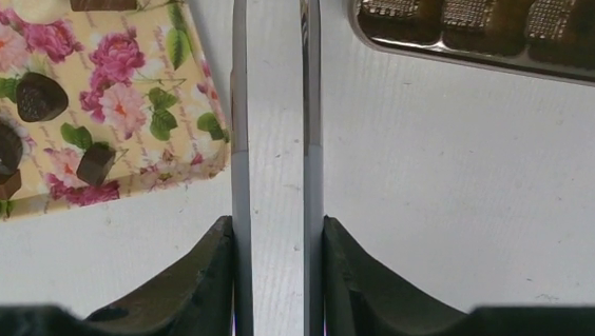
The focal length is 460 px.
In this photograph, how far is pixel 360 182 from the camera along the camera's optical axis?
0.320 m

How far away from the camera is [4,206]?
33.2 centimetres

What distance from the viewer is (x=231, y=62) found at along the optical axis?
284 mm

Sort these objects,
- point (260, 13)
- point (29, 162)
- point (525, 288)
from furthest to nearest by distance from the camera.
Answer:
point (525, 288), point (29, 162), point (260, 13)

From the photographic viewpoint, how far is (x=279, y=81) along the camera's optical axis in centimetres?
29.0

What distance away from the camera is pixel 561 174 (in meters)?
0.311

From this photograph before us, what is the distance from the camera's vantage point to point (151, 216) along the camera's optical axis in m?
0.340

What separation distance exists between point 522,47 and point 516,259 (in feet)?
0.589

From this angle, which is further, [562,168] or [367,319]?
[562,168]

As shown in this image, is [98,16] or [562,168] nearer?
[98,16]

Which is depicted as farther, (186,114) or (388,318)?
(186,114)

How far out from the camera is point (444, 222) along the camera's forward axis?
33.1cm

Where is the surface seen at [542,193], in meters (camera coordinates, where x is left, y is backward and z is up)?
(-0.169, -0.317, -0.017)

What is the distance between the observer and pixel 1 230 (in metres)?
0.352

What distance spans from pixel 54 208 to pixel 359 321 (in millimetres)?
314

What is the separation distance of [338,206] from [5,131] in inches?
9.20

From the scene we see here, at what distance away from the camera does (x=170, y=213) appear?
33.8 centimetres

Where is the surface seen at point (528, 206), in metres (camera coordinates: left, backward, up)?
(-0.161, -0.323, -0.027)

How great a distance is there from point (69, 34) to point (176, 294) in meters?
0.254

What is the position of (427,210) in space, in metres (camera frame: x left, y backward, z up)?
(-0.093, -0.328, -0.030)

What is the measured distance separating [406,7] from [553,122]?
0.130 metres

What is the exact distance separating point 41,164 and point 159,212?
0.295 ft

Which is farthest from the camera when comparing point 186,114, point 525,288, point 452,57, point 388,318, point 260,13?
point 525,288
